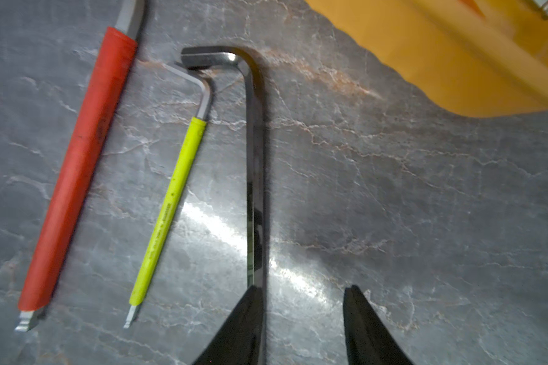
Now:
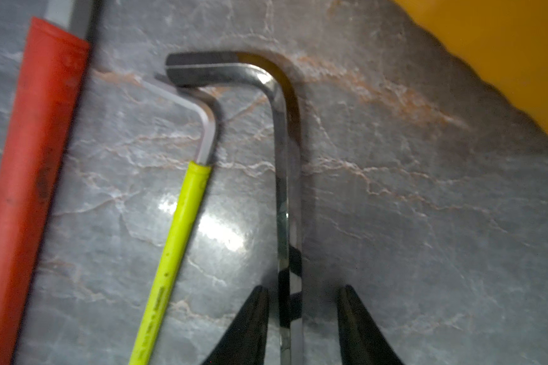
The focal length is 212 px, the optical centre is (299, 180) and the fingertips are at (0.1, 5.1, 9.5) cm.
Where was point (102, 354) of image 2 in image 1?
[124, 259]
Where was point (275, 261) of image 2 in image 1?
[245, 189]
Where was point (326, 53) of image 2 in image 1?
[283, 48]
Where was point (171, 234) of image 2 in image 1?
[177, 165]
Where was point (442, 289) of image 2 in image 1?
[369, 218]
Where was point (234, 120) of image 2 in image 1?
[223, 92]
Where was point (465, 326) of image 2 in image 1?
[388, 250]
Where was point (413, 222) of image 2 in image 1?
[345, 166]
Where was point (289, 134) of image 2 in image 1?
[254, 96]
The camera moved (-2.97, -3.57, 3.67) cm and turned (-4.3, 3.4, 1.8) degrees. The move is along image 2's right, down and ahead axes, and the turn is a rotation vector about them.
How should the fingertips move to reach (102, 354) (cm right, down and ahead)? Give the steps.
In image 1: (124, 259)
Lens distortion: small
Corrected for the turn = (124, 259) rotated by (4.3, -3.4, -1.8) degrees = (109, 251)
Shift in y = 251 − 354 = -103 px
Pixels from centre = 251 − 180 = 71 px
Depth = (focal length × move down − pixels from centre × move ahead) / shift = (212 × (-3.57) − 71 × 3.67) / (-103) = (-756.84 − 260.57) / (-103) = -1017.41 / (-103) = 9.9 cm
Right of the camera ≈ -9.3 cm
Down from the camera ≈ 7.6 cm
From the fingertips = (right, down, depth) − fingertips = (-9.3, 7.6, 9.9) − (0.1, 5.1, 9.5) = (-9.4, 2.5, 0.4) cm
Would closing now pinch that exact spot? no
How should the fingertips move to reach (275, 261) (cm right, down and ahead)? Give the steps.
In image 1: (245, 189)
Lens distortion: small
Corrected for the turn = (245, 189) rotated by (4.3, -3.4, -1.8) degrees = (231, 175)
Shift in y = 175 − 261 = -86 px
Pixels from centre = 175 − 180 = -5 px
Depth = (focal length × move down − pixels from centre × move ahead) / shift = (212 × (-3.57) − (-5) × 3.67) / (-86) = (-756.84 − (-18.35)) / (-86) = -738.49 / (-86) = 8.6 cm
Right of the camera ≈ -1.0 cm
Down from the camera ≈ 3.1 cm
From the fingertips = (right, down, depth) − fingertips = (-1.0, 3.1, 8.6) − (0.1, 5.1, 9.5) = (-1.1, -2.0, -0.9) cm
Would closing now pinch that exact spot? no
